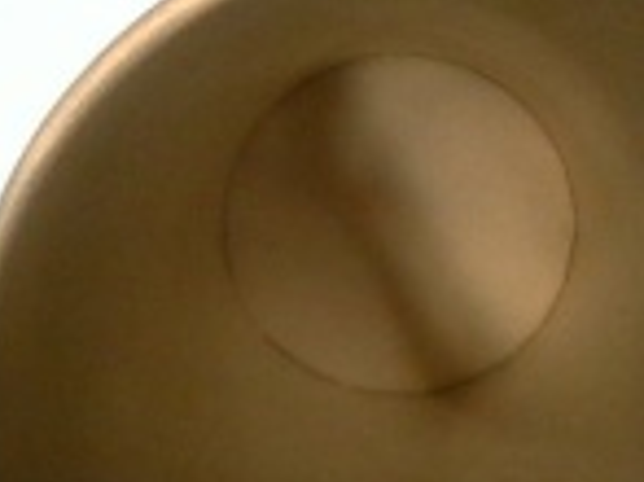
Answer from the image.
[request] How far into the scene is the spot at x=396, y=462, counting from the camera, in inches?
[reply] about 5.3 in
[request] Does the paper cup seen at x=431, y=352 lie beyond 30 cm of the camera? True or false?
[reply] false
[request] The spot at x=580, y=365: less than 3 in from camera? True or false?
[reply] false
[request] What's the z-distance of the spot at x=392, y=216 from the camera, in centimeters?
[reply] about 14.9 cm
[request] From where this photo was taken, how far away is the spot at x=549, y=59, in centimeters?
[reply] about 10.0 cm
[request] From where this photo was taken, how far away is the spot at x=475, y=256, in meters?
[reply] about 0.150 m
